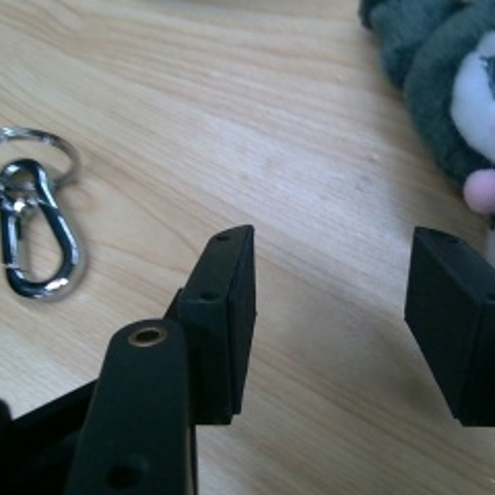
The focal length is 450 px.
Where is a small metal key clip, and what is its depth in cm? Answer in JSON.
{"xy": [25, 186], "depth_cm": 13.7}
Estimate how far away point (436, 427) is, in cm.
11.1
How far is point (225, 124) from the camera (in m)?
0.150
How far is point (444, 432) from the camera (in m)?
0.110
